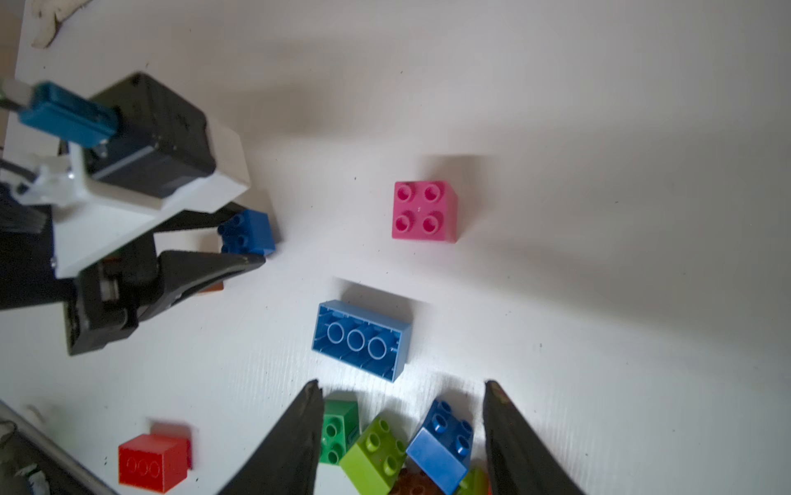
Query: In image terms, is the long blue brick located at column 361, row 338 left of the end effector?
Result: Yes
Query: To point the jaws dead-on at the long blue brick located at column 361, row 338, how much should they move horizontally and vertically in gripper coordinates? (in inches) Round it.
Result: Left 1 in / down 2 in
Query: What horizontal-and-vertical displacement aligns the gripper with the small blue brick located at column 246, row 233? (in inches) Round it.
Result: Left 5 in / up 0 in
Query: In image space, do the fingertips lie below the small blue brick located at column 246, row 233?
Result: Yes
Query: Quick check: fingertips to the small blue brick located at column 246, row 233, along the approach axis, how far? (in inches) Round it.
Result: Around 5 in
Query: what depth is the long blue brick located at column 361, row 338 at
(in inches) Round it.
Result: Around 7 in
